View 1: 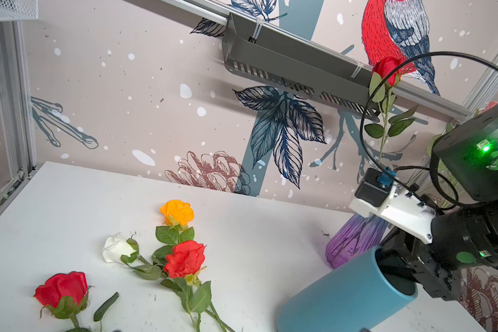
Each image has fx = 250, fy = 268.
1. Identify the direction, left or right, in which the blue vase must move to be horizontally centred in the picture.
left
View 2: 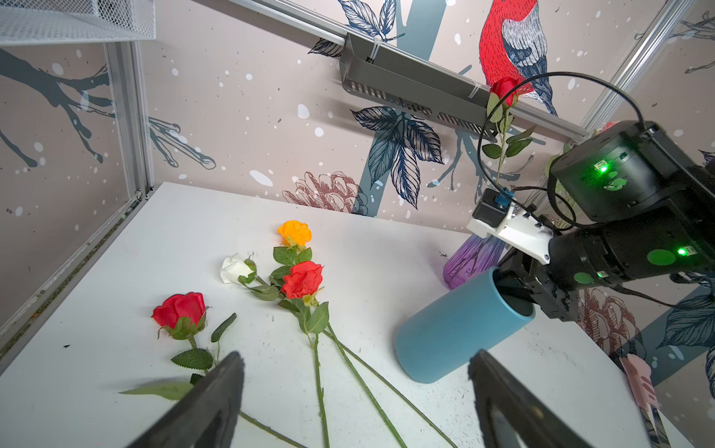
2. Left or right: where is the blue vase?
right
